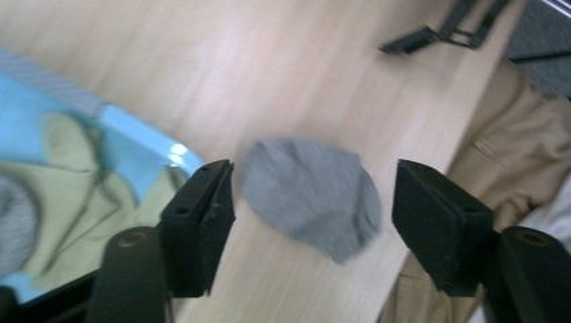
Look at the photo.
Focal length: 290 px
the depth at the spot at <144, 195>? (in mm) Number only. 219
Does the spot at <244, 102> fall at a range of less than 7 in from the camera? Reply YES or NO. NO
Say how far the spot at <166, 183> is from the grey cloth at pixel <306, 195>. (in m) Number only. 0.105
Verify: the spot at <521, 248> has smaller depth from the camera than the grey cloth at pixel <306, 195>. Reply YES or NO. YES
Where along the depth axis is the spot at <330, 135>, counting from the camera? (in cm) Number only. 24.9
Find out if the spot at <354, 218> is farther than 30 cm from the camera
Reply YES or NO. NO
